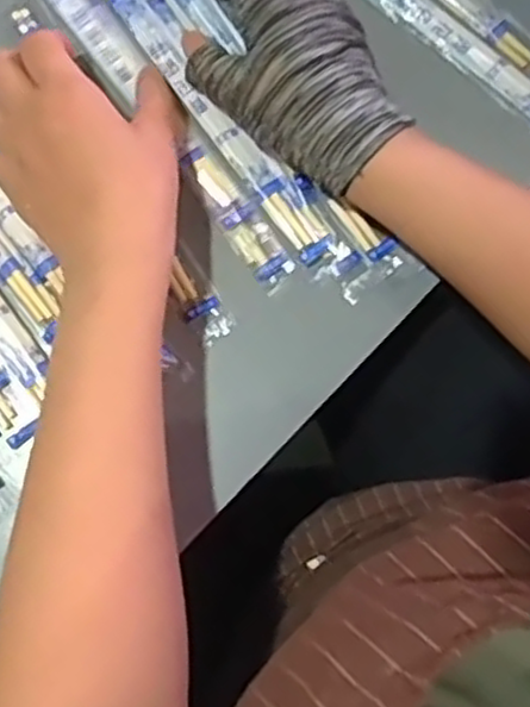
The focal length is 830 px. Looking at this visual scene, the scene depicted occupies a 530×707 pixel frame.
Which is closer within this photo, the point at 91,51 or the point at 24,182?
the point at 24,182

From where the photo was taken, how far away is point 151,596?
0.328 meters

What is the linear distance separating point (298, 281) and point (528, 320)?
0.113 m

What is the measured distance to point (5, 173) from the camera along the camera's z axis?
0.399 metres

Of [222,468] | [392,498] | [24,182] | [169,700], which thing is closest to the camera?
[169,700]

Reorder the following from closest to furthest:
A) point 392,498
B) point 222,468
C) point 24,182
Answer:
point 24,182 → point 222,468 → point 392,498

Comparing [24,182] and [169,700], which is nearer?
[169,700]

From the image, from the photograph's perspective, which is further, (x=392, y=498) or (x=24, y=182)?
(x=392, y=498)

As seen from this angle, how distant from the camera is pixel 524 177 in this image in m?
0.463

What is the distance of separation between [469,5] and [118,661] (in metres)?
0.373

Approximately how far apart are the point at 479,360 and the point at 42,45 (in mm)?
317

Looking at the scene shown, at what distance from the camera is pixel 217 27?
1.402 ft

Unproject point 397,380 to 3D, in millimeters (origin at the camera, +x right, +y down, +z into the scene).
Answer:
(83, 16, 532)

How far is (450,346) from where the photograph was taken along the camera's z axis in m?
0.524

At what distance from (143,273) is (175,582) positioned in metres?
0.130

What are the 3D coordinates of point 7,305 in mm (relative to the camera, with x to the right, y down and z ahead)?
(-134, -25, 422)

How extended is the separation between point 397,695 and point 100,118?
0.270 metres

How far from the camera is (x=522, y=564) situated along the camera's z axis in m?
0.294

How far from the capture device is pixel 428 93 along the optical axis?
1.539 ft

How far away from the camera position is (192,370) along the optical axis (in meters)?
0.427

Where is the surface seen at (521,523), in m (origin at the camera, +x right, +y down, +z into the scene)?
(0.090, 0.059, 0.306)

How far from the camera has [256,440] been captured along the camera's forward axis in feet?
1.395

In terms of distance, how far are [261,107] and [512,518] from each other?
0.217 metres
